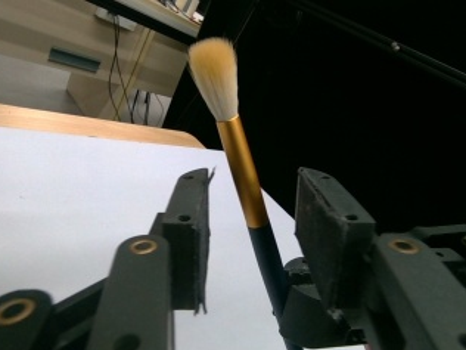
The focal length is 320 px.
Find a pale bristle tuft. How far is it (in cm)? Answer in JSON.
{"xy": [211, 52], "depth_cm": 8.1}
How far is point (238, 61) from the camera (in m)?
1.440
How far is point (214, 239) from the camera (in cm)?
37.9
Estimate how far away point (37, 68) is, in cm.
201.2
